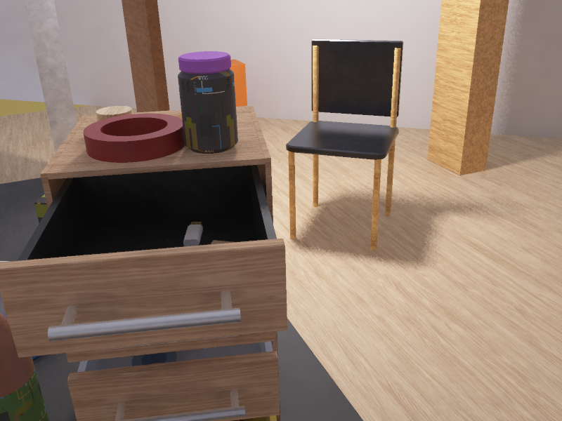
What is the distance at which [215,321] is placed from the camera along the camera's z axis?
421mm

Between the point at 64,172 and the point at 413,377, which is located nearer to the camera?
the point at 64,172

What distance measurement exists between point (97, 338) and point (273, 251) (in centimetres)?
16.2

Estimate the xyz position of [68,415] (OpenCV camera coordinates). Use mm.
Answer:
(-300, 289, 783)

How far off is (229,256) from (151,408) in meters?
0.267

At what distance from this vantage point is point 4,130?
4.378m

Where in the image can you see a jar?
[208,102]

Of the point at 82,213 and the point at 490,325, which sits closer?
the point at 82,213

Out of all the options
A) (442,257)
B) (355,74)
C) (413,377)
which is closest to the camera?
(413,377)

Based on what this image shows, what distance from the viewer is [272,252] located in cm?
44.3

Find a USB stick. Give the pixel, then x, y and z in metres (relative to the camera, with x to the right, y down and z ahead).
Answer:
(193,234), at (-0.098, 0.027, 0.620)

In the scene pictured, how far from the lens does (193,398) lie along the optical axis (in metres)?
0.611

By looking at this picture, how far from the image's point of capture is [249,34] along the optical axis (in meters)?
4.280

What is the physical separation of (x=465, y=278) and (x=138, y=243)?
6.174 feet

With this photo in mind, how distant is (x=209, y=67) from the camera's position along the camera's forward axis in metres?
0.578

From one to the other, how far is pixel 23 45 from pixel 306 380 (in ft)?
16.836

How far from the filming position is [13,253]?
47.94 inches

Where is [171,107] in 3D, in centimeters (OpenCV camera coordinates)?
(-94.6, -89.2, 478.0)

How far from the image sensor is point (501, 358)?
5.947 feet
